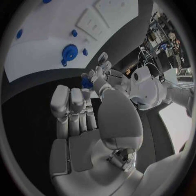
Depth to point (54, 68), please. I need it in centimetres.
I'd estimate 17.8 centimetres.
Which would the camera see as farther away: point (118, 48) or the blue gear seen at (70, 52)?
Point (118, 48) is further.
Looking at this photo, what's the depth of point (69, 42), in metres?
I'd say 0.129 metres.
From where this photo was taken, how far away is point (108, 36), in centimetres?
About 18.8 centimetres from the camera.
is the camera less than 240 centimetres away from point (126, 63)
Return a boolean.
true
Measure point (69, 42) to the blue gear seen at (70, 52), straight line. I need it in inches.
roughly 1.1 inches
